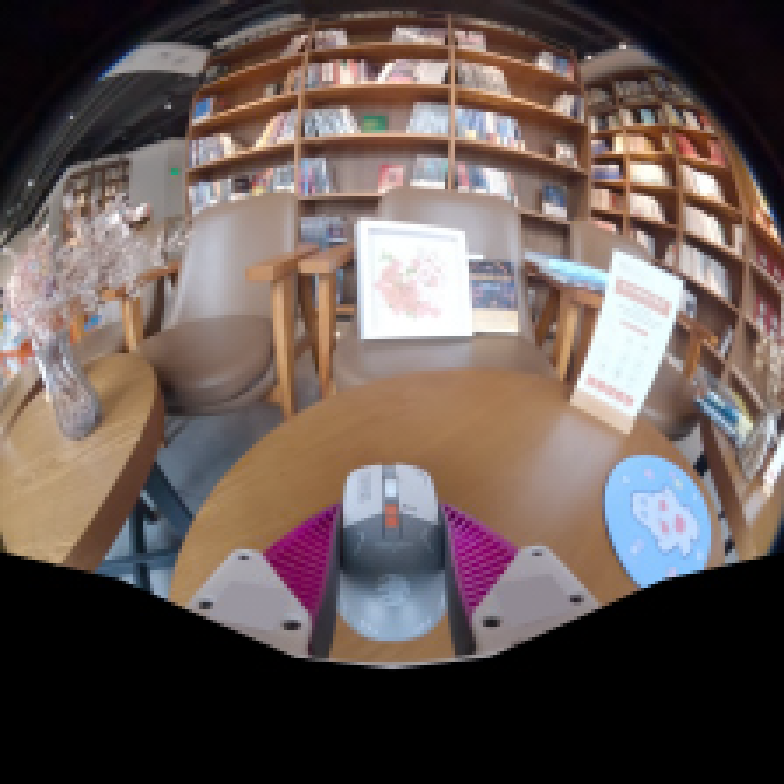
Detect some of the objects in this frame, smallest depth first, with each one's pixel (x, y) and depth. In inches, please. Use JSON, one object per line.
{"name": "white sign with wooden base", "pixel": [628, 348], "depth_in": 11.7}
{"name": "white framed floral picture", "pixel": [411, 278], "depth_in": 27.8}
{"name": "brown leather chair", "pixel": [225, 341], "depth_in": 27.9}
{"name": "dark blue book", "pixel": [491, 281], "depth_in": 30.6}
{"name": "brown leather chair", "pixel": [491, 225], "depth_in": 31.2}
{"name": "dark blue book", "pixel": [554, 197], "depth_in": 55.7}

